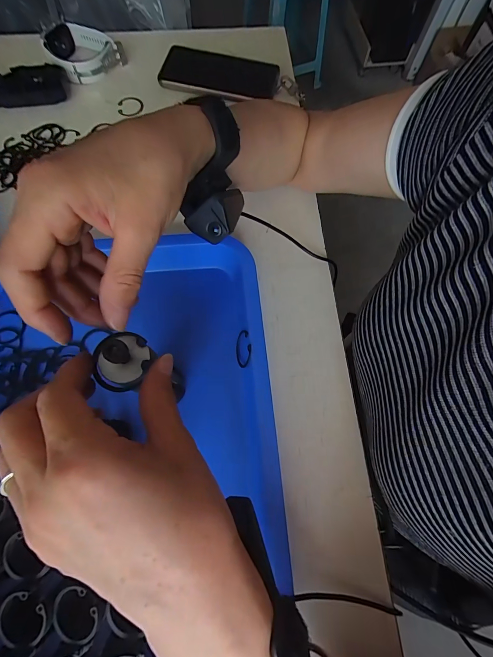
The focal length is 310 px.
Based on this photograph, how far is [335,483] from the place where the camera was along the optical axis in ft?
0.911

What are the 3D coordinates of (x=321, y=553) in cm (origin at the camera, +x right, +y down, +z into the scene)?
(6.4, 19.3, 26.4)

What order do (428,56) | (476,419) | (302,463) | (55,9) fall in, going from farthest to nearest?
(428,56), (55,9), (302,463), (476,419)

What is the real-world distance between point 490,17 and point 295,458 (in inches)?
72.25

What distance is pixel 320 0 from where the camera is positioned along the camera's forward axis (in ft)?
4.015

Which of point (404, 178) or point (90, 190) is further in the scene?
point (404, 178)

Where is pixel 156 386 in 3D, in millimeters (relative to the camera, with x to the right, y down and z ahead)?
(-50, 32, 171)

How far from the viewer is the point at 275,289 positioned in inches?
13.61

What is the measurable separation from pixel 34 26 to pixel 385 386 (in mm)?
711

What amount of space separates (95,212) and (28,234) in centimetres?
3.0

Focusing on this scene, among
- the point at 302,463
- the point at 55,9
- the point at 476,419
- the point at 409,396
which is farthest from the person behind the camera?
the point at 55,9

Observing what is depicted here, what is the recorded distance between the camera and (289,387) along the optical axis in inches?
12.02

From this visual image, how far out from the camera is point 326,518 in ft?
0.887

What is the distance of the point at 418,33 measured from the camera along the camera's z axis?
1365 mm

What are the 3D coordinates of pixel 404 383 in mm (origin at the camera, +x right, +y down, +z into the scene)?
(119, 42, 231)

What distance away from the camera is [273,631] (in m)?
0.132

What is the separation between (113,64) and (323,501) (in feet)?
2.028

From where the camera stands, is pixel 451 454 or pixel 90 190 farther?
pixel 451 454

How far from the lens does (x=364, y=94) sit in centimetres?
165.4

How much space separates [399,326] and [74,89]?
0.546 metres

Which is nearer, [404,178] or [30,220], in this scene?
[30,220]

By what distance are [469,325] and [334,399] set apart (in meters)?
0.144

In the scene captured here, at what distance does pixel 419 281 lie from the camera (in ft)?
0.762
